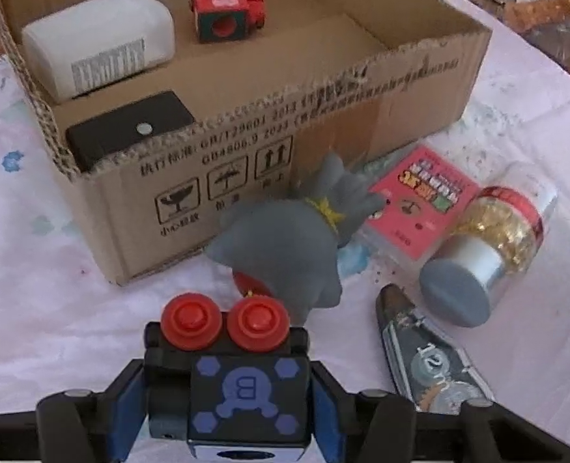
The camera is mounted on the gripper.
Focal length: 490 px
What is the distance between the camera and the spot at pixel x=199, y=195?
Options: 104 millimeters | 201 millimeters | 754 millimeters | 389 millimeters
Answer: 201 millimeters
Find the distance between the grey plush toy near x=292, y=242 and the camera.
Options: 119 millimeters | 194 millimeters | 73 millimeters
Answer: 194 millimeters
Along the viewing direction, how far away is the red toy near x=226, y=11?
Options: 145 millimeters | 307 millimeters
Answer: 307 millimeters
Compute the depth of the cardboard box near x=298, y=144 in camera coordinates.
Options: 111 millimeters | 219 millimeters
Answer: 219 millimeters
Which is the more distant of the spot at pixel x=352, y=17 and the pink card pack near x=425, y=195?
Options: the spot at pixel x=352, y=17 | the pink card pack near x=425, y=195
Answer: the spot at pixel x=352, y=17
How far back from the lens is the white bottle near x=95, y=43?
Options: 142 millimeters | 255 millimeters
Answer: 255 millimeters
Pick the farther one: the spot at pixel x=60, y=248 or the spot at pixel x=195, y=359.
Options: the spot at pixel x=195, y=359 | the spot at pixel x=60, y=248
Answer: the spot at pixel x=60, y=248
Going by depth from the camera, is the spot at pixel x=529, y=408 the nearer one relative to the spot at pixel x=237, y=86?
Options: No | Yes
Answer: Yes
